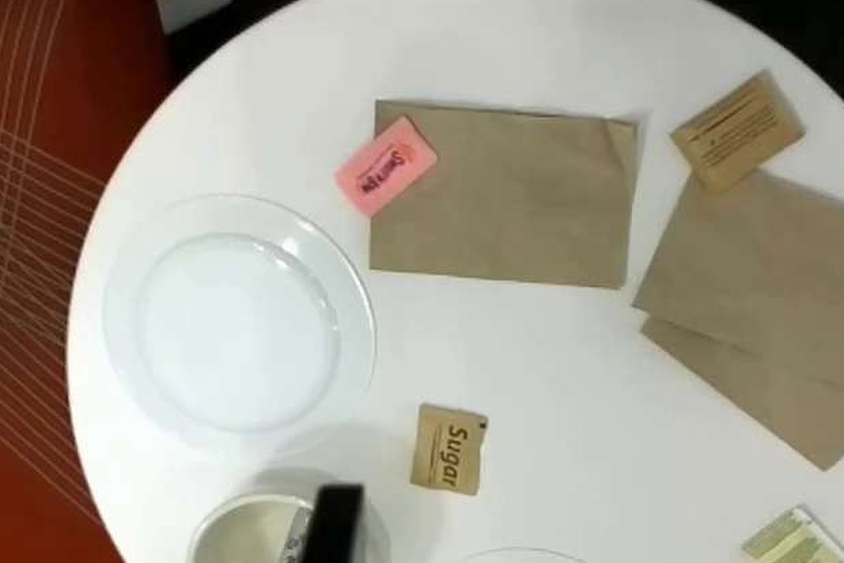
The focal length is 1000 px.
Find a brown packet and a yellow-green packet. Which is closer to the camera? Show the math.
Brown packet: pixel (738, 133), depth ≈ 60.5 cm
Yellow-green packet: pixel (797, 555), depth ≈ 71.9 cm
Compare the depths: 60.5 < 71.9
Closer to the camera: brown packet
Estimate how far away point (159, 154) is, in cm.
64.3
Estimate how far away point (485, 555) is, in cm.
73.1
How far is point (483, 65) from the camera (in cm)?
60.6
